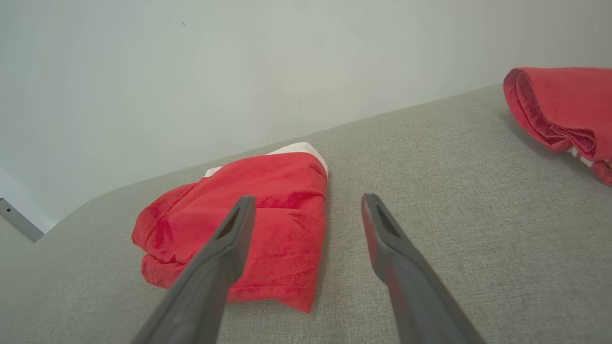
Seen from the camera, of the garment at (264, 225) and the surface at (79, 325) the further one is the surface at (79, 325).
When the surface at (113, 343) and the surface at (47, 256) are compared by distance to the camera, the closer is the surface at (113, 343).
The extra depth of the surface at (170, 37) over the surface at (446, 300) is 21.2 inches.
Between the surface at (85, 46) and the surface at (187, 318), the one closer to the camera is the surface at (187, 318).
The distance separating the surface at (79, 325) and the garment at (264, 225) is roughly 8.8 inches.
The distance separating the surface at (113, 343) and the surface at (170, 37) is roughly 23.6 inches.
